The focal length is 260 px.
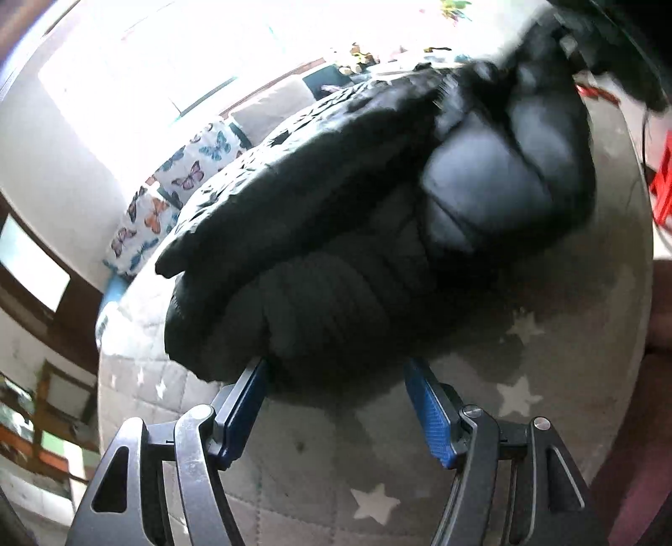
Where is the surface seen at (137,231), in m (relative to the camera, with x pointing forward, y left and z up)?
(1.548, 1.565, 0.473)

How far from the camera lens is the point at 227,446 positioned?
64 millimetres

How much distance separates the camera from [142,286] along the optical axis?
0.45 meters

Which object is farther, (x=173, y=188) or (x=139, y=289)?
(x=173, y=188)

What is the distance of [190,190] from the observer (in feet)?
5.53

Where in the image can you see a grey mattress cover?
(559,378)

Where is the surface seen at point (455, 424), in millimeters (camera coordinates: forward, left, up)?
(68, -39, -43)

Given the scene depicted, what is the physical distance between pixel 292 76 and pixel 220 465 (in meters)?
2.61

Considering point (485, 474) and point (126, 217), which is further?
point (126, 217)

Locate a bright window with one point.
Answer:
[139, 72]

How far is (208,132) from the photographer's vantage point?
158.6cm

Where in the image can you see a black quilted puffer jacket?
(336, 235)

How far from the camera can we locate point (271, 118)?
174.8cm

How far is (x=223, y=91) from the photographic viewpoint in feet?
7.14

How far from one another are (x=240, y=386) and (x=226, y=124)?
2.32 meters

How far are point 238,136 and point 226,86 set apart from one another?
134.5 centimetres

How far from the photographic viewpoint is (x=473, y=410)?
0.07 m

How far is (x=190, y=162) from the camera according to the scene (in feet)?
5.25

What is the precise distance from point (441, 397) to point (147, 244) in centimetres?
219.6

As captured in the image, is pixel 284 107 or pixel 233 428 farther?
pixel 284 107
